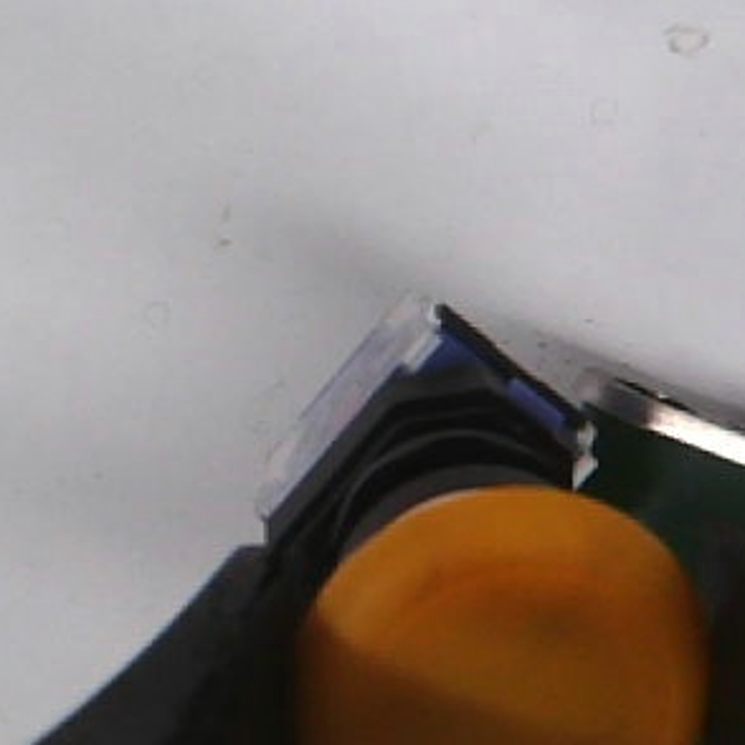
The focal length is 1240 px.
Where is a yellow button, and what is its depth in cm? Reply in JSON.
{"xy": [500, 687], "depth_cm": 10.8}
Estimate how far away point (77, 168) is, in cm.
25.3
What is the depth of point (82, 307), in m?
0.257
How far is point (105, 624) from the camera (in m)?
0.267
